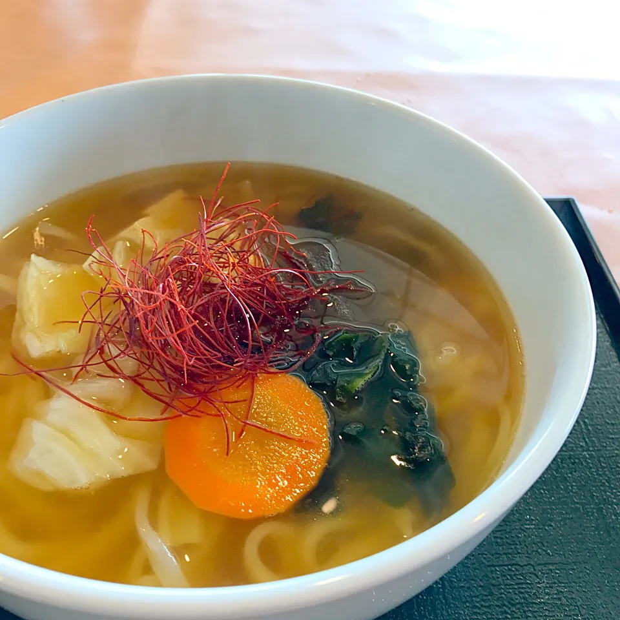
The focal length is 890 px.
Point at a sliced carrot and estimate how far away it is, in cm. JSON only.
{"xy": [251, 449], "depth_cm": 20.7}
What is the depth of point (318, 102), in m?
0.247
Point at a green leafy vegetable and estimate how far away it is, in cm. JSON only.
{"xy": [381, 413], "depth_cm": 21.6}
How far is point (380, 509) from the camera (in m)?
0.203
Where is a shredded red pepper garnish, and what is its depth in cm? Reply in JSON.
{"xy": [204, 309], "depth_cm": 23.8}
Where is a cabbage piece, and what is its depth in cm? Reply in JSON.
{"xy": [80, 440], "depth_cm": 20.4}
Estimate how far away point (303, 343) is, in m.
0.230
